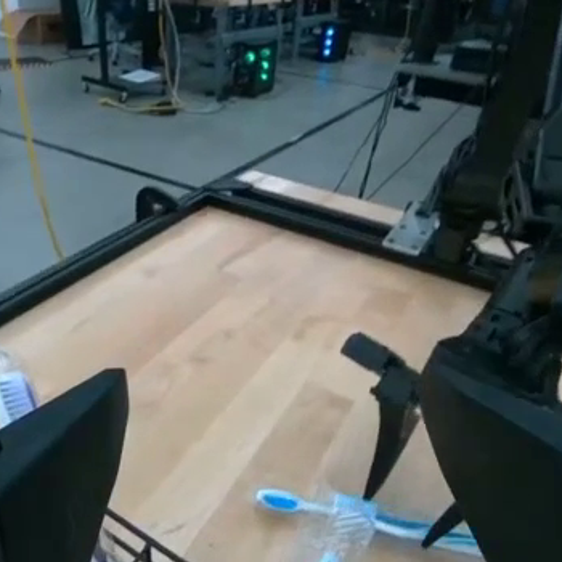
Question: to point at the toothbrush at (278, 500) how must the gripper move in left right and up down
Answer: right 0.029 m, down 0.216 m

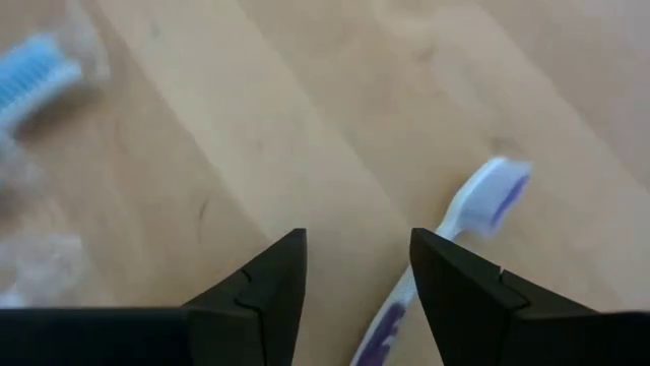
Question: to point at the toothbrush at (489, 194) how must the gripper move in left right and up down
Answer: right 0.047 m, up 0.012 m

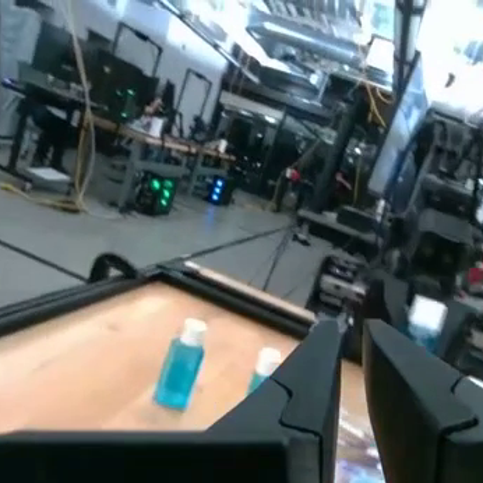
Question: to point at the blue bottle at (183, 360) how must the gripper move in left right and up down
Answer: left 0.133 m, down 0.195 m

